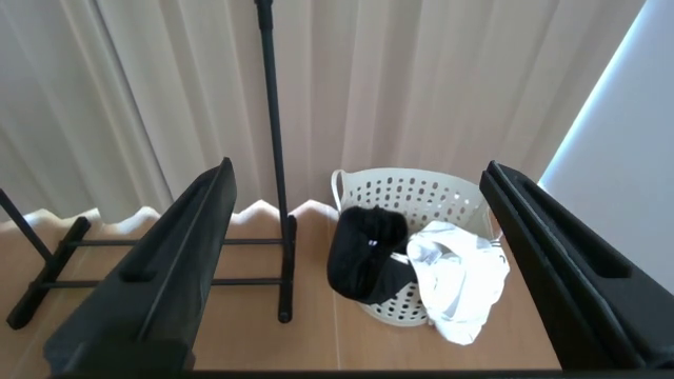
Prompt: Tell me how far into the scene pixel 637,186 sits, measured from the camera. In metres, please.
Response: Approximately 0.963 m.

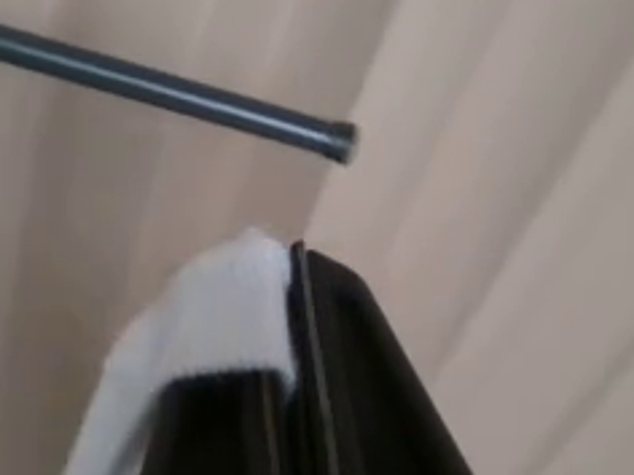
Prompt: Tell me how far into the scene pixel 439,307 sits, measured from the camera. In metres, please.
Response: Approximately 0.891 m.

